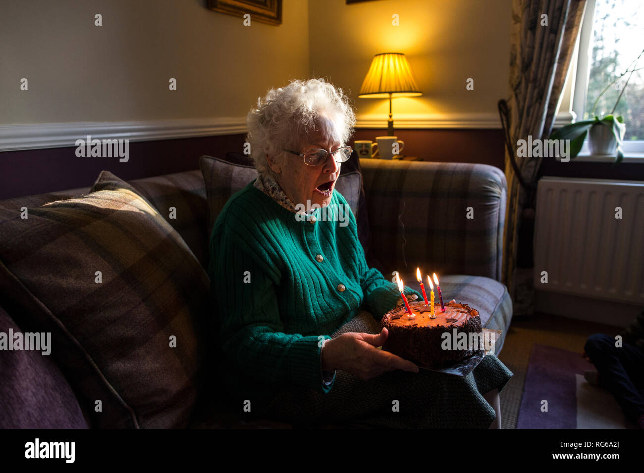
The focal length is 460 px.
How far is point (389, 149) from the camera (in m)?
2.63
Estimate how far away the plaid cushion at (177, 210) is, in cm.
158.3
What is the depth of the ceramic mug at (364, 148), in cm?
264.6
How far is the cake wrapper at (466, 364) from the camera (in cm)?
97.9
